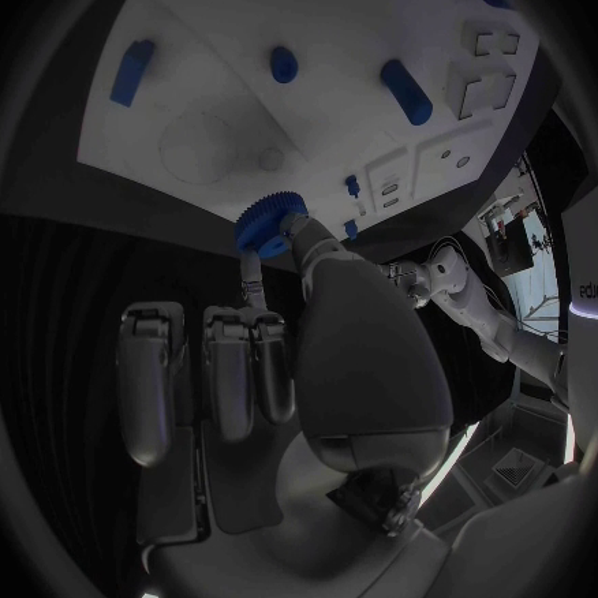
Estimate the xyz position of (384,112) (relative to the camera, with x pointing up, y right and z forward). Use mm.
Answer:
(112, 66, 102)

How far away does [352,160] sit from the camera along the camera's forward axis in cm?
16.7

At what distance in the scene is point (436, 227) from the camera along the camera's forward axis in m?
0.44

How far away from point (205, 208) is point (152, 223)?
68mm

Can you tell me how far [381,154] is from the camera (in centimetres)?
16.4

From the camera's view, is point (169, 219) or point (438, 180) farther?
point (438, 180)

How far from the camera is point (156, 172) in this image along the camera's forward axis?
10.9 cm

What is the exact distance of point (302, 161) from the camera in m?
0.15

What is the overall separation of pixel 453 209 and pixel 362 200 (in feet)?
1.04

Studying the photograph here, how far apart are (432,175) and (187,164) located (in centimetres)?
29.5

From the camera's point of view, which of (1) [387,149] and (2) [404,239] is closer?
(1) [387,149]

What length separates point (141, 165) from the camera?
0.10 m

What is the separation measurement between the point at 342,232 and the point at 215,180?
0.24 m

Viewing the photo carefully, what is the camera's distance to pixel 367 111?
10.1 centimetres

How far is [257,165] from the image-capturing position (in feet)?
0.48

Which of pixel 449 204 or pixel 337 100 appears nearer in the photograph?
pixel 337 100

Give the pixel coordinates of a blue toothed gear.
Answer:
[268,221]

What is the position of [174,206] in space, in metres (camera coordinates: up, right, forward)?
(0.076, -0.130, 0.155)
